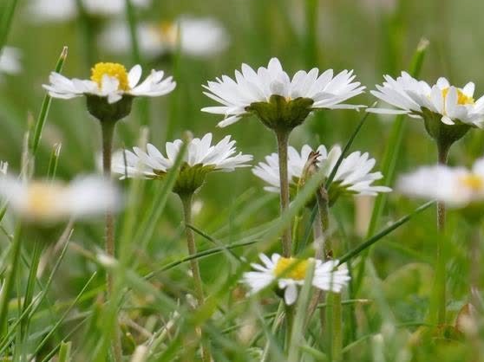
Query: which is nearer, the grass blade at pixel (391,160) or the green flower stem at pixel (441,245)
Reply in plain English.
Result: Of the grass blade at pixel (391,160) and the green flower stem at pixel (441,245), the camera is closer to the green flower stem.
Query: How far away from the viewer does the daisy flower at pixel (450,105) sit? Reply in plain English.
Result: The distance from the camera to the daisy flower at pixel (450,105) is 231 mm.
